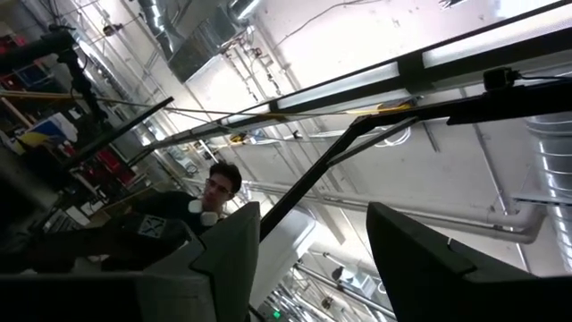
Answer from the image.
- For this image, is the surface at (216, 300) less than 3cm away from the camera?
- No.
- Estimate the distance between the camera and the surface at (406, 296). A rough figure will do. Reply in plain English.
- I'd say 8cm.
- is the camera less than 90cm away from the surface at (501, 25)
- Yes.
- Find the distance between the surface at (501, 25) and the surface at (321, 103). A rough figure will do. Reply in plain English.
- They're about 27cm apart.
